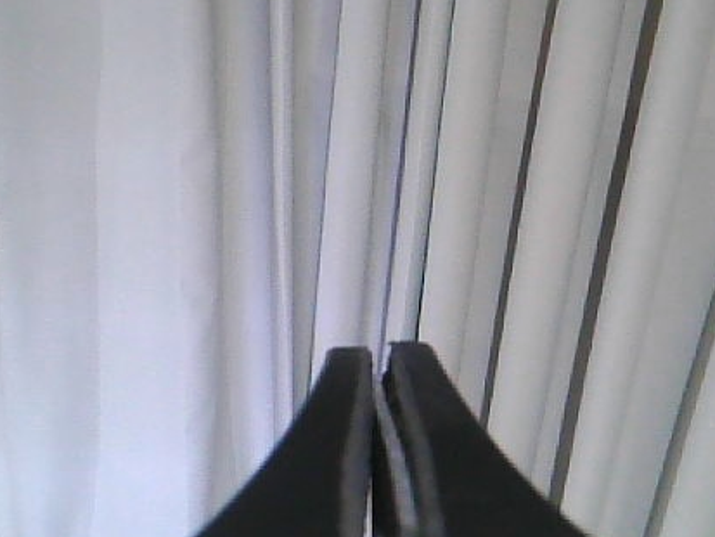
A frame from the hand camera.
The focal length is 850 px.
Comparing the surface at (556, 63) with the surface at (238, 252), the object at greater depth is the surface at (238, 252).
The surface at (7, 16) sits 916 millimetres from the camera.
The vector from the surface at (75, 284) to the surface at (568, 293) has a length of 606 millimetres.
